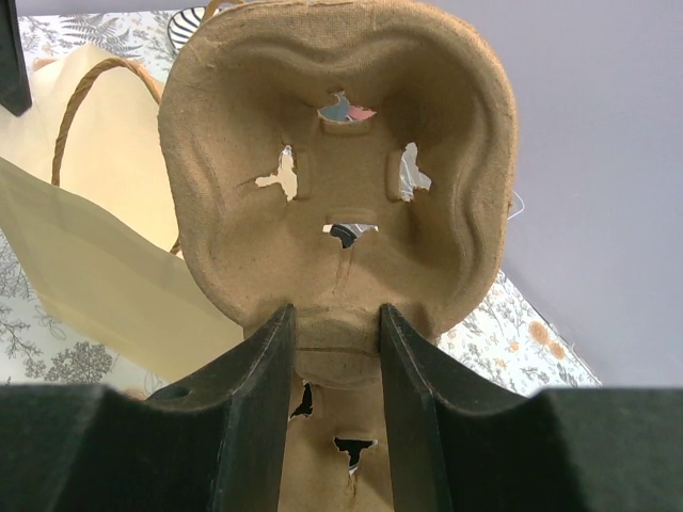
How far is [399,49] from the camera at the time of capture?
0.11m

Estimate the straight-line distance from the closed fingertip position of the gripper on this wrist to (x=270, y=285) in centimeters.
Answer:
2.8

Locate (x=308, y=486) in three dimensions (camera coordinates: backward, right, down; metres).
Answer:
(-0.197, -0.016, 0.107)

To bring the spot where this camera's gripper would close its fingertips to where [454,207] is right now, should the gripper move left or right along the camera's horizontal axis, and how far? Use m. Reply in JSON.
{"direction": "right", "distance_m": 0.035}

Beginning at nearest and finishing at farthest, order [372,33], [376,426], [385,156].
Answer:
[372,33] < [385,156] < [376,426]

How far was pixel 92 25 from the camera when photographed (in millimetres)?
679

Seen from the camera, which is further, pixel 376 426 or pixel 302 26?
pixel 376 426

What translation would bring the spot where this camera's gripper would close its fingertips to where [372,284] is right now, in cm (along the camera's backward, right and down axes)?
(-0.4, 1.3, -1.1)

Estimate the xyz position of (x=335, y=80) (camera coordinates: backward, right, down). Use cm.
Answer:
(-12.2, -0.2, -5.2)

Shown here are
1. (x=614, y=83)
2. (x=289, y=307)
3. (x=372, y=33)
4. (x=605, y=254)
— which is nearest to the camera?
(x=372, y=33)

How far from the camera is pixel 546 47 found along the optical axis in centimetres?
58.0

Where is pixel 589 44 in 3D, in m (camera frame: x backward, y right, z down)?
(-0.541, 0.324, -0.283)

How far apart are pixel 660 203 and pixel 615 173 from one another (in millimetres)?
67

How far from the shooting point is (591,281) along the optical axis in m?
0.65

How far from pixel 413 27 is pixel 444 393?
90mm

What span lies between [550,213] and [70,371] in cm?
67.9

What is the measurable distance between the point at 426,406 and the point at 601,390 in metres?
0.04

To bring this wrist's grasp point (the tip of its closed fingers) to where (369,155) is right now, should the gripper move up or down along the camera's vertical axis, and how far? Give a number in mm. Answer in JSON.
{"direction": "up", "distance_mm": 59}

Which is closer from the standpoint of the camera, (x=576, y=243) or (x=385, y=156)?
(x=385, y=156)

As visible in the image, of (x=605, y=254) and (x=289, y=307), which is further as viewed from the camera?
(x=605, y=254)

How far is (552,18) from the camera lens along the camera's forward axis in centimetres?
56.2

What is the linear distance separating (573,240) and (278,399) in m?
0.67

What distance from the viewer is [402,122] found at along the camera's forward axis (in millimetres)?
148

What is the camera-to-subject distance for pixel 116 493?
0.124ft

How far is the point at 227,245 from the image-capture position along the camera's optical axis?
0.15 meters

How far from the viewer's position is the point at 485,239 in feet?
0.41

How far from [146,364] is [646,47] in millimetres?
680
